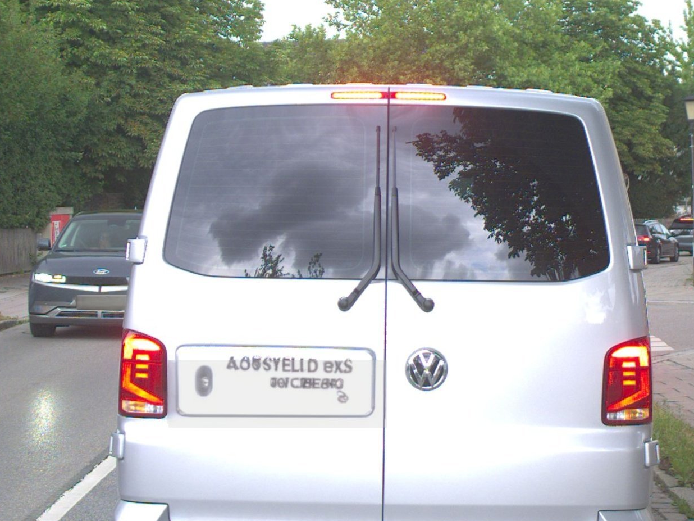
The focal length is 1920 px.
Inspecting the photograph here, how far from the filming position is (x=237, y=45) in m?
51.8

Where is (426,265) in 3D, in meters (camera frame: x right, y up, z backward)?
(0.25, -0.02, -6.17)

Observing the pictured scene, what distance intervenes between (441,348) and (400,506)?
20.3 inches

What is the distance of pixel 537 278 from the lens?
241 inches

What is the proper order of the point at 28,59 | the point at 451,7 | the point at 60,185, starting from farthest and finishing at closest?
the point at 451,7 > the point at 60,185 > the point at 28,59

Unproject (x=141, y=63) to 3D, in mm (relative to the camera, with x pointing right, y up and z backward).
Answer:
(-5046, 4808, -47264)

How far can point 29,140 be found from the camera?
41726mm

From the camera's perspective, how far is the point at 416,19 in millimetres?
79841

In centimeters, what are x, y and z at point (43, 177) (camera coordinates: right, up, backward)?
(-683, 185, -4333)

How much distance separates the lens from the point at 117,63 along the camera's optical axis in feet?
157

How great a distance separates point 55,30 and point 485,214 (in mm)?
34772

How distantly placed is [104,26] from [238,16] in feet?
20.2

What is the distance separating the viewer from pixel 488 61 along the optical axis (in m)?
79.1

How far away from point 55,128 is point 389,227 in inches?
1491

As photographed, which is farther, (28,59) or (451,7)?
(451,7)

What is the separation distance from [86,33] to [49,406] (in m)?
32.0

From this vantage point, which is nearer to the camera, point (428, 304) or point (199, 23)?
point (428, 304)

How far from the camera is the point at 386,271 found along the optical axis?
20.0 ft

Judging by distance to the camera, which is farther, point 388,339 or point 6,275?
point 6,275

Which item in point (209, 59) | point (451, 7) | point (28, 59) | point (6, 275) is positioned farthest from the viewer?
point (451, 7)

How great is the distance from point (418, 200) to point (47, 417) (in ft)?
29.3

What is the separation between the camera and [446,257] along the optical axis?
6.22m

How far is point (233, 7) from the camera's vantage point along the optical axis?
51.4 m
